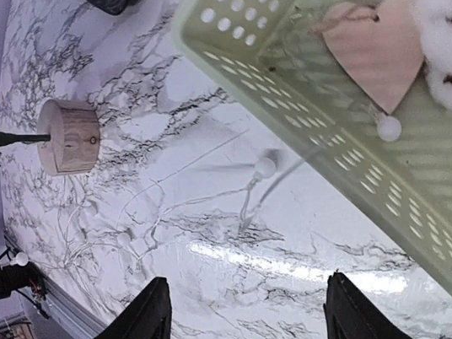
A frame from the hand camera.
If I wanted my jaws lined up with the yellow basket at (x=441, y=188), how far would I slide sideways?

Right 12.4 centimetres

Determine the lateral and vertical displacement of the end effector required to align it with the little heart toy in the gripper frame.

Right 8.1 centimetres and up 7.4 centimetres

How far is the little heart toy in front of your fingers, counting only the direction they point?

About 11.5 centimetres

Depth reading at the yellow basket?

About 15.5 centimetres

